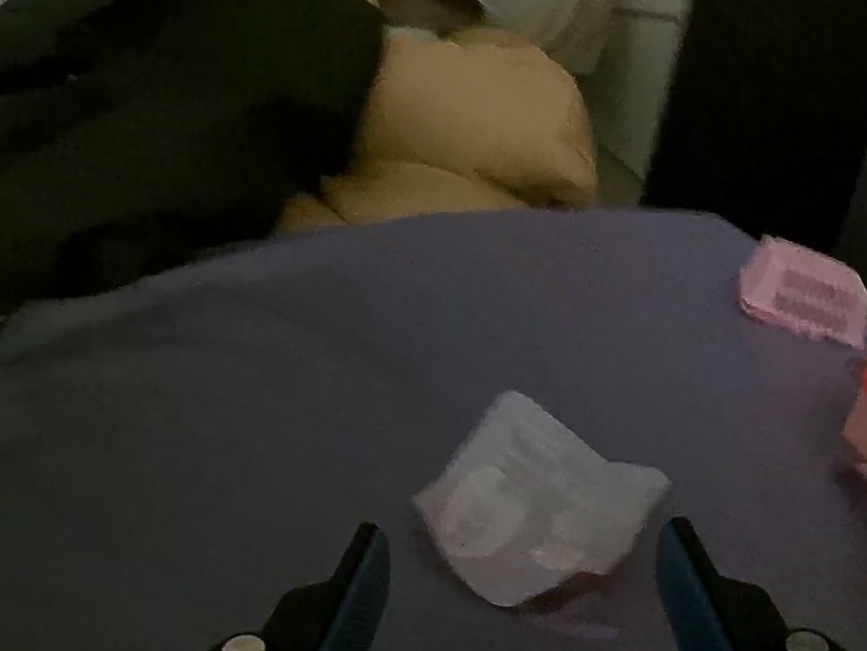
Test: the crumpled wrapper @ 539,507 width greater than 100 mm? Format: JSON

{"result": false}

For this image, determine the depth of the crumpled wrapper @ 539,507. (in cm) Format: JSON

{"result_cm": 19.6}

